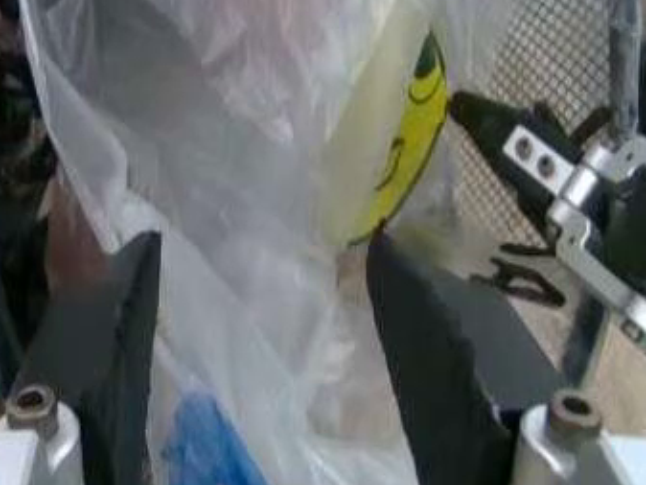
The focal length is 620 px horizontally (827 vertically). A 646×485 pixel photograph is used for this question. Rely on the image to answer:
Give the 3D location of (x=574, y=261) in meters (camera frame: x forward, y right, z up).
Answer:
(0.228, 0.083, -0.005)

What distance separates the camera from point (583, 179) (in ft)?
0.76

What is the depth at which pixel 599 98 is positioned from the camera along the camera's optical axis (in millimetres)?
250

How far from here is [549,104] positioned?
26.0cm

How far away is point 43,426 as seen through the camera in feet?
0.27

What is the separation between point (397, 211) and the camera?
0.28 meters

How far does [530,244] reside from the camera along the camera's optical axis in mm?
265

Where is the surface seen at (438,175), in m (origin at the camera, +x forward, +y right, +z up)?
(0.284, 0.048, 0.021)

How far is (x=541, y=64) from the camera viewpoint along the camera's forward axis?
257 millimetres

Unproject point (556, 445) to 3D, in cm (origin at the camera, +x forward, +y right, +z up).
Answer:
(9.0, 3.1, -2.1)

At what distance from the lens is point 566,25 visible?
9.79 inches

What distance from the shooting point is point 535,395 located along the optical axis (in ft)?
0.32
